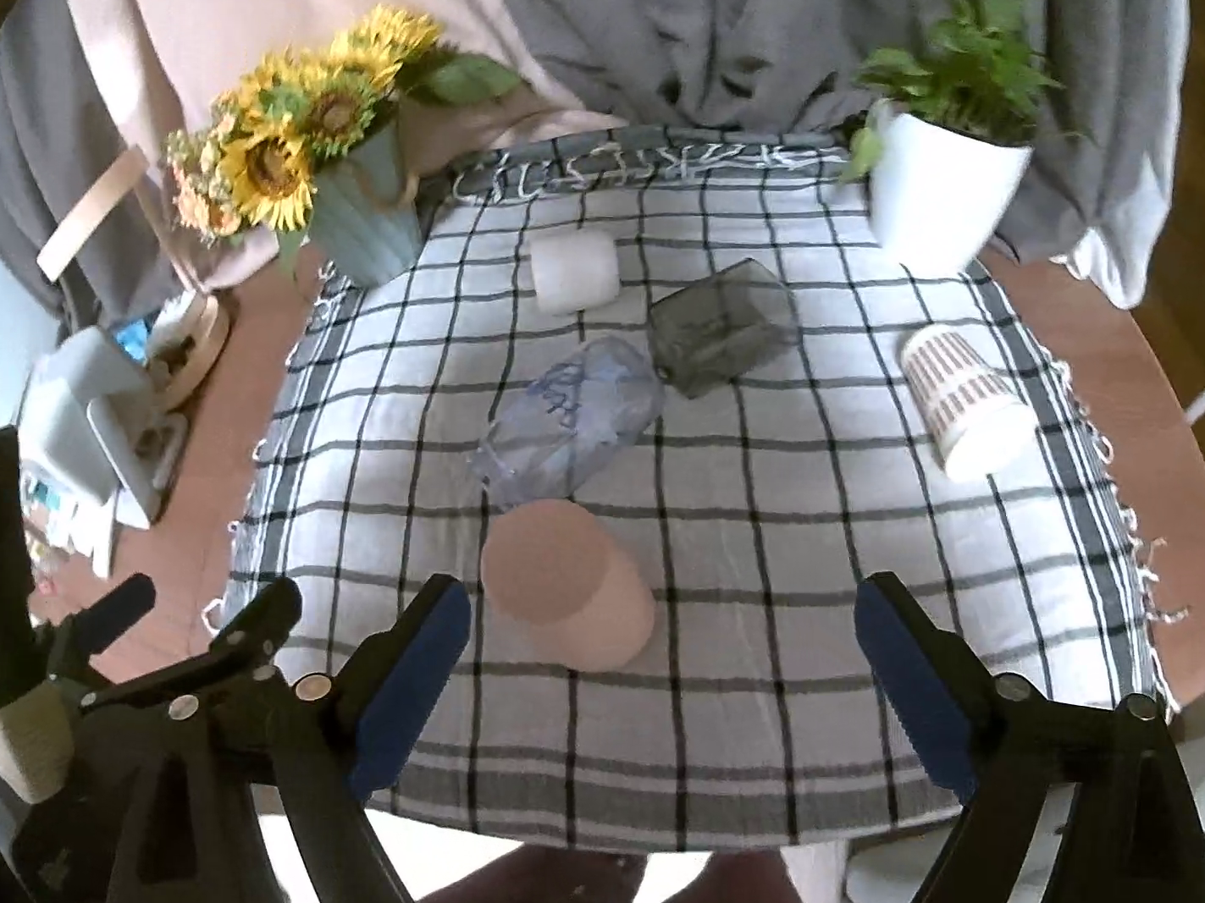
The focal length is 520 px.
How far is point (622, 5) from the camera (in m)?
0.358
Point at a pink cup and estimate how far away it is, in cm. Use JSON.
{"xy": [570, 598], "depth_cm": 19.7}
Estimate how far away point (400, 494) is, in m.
0.347
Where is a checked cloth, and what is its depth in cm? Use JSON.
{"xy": [782, 531], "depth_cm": 31.4}
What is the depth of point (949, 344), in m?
0.314
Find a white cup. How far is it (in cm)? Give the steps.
Location: (574, 272)
Opposite edges: (532, 276), (618, 263)
Span in pixels = √((618 − 532)² + (276 − 263)²) = 87 px
Physical span ≈ 6.7 cm
Depth = focal length × physical span / span in pixels = 520 × 6.7 / 87 = 40.0 cm
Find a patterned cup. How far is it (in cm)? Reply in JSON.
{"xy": [968, 404], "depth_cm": 28.2}
